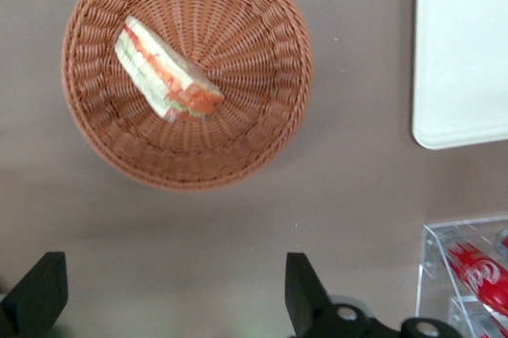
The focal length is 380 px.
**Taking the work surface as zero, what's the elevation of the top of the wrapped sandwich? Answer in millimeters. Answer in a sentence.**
The top of the wrapped sandwich is 130 mm above the work surface.

